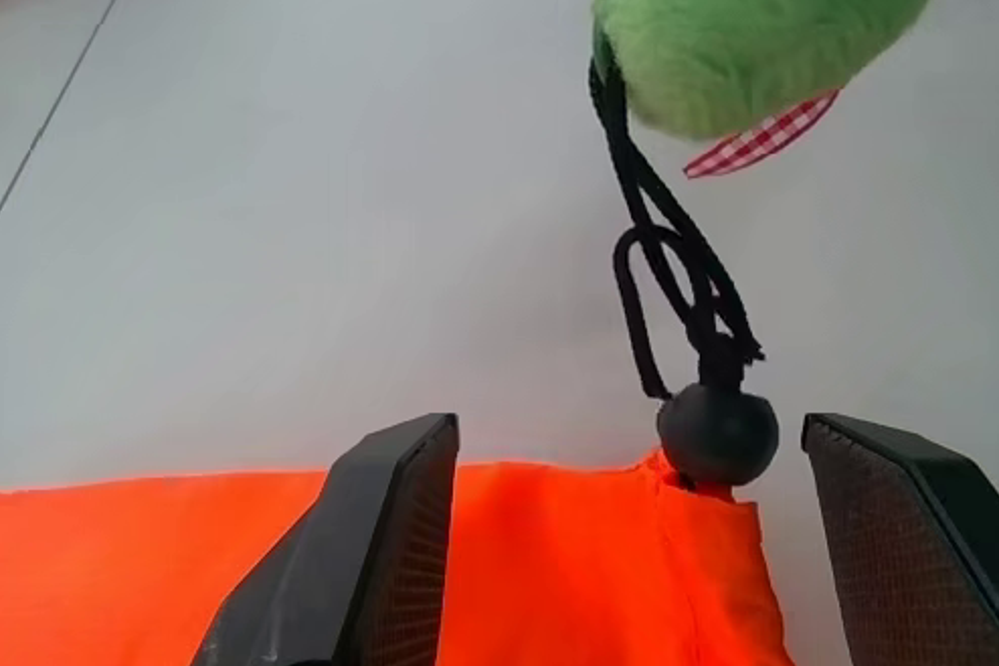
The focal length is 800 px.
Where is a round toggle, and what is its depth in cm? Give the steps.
Pixel: (720, 438)
Edge pixels: (660, 436), (777, 436)
Size in the image = 777 − 660 = 117 px
Physical size ≈ 1.6 cm
Distance = focal length × physical size ÷ size in the image = 800 × 1.6 ÷ 117 = 10.9 cm
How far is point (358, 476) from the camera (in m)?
0.078
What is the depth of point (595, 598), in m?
0.115
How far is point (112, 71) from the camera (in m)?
0.317
